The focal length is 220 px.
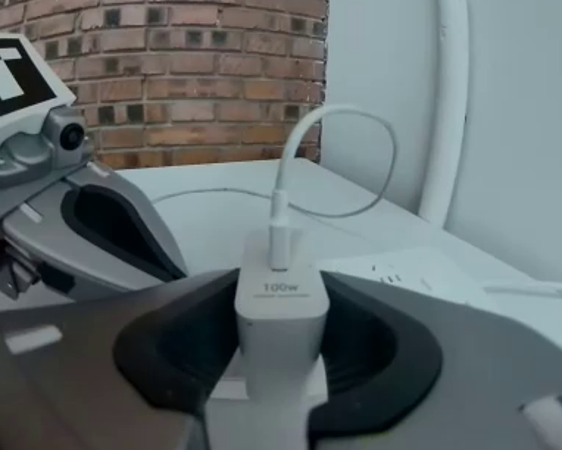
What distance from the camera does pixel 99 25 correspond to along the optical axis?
0.297 m

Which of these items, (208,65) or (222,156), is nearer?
(208,65)

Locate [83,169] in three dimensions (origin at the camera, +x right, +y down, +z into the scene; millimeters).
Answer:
(-136, -29, 119)

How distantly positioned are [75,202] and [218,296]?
114mm

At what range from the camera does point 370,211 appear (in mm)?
337

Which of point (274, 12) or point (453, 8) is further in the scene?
point (274, 12)

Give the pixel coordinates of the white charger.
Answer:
[281, 308]

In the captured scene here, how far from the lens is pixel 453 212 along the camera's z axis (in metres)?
0.279

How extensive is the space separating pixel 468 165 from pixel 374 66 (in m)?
0.266

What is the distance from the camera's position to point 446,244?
0.832 feet

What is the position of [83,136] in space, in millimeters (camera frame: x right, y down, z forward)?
(-127, -48, 105)

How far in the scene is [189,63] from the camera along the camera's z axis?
41.6cm

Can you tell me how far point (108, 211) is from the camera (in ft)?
0.428

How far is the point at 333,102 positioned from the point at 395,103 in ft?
0.744

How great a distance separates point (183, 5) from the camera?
333 mm

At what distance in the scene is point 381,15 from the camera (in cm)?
27.9

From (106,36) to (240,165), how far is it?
472 mm
